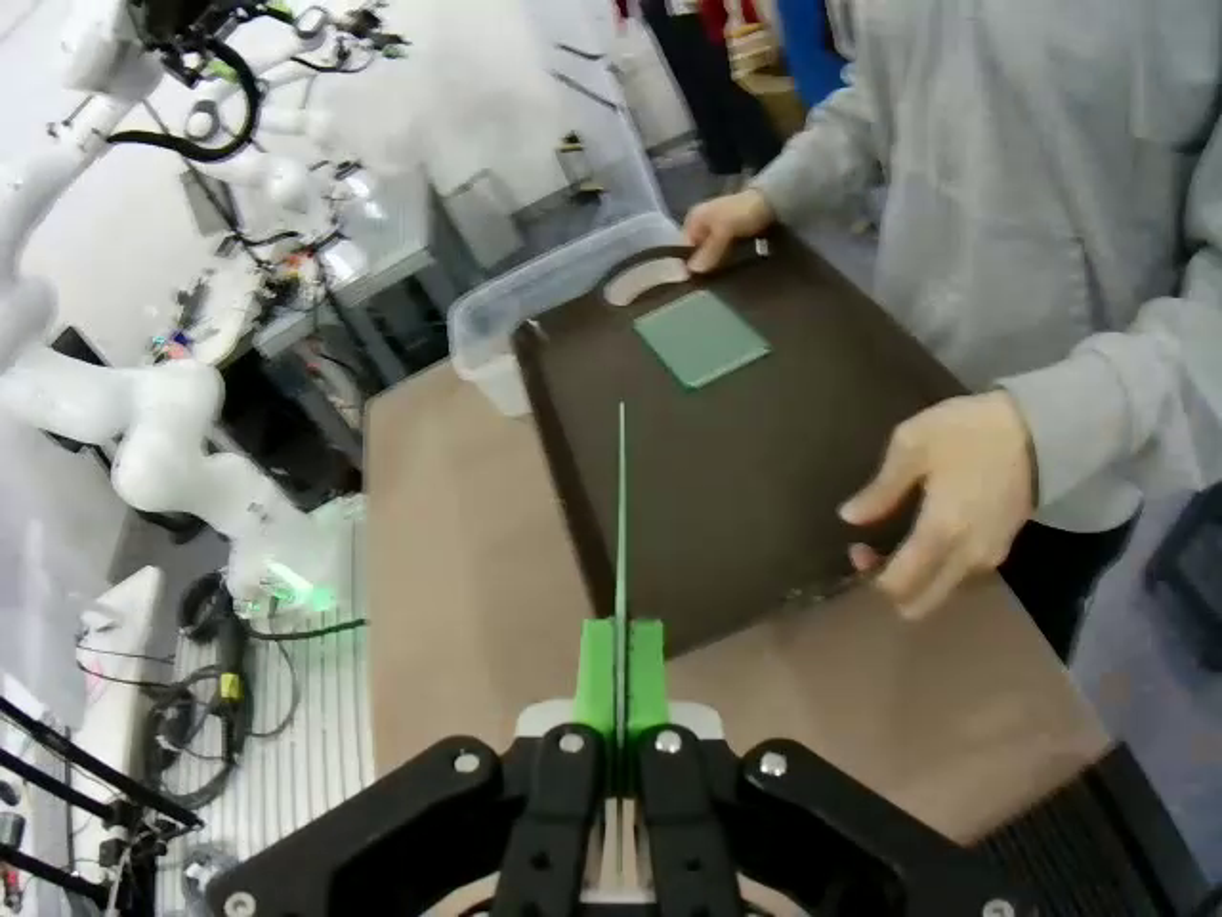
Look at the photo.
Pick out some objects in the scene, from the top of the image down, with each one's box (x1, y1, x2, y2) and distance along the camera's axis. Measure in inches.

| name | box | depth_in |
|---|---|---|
| clear plastic bin | [449, 212, 680, 416] | 37.3 |
| green square tile | [634, 290, 771, 390] | 22.8 |

